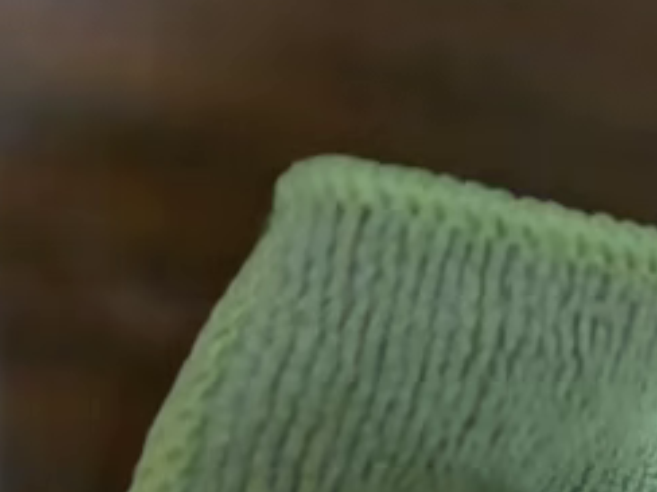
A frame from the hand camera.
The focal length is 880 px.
Seen from the camera, the surface at x=596, y=133 lies at a depth of 89 mm.
From the viewpoint of this photo, the surface at x=547, y=318 is 89 mm away.
From the surface at x=547, y=318 to the surface at x=453, y=237 it is 14 mm.
The surface at x=117, y=318 sits 86 mm from the camera.
distance from the surface at x=117, y=318 to the surface at x=122, y=197 is roughly 11 mm
The range from the camera to the surface at x=453, y=237 is 86 mm.
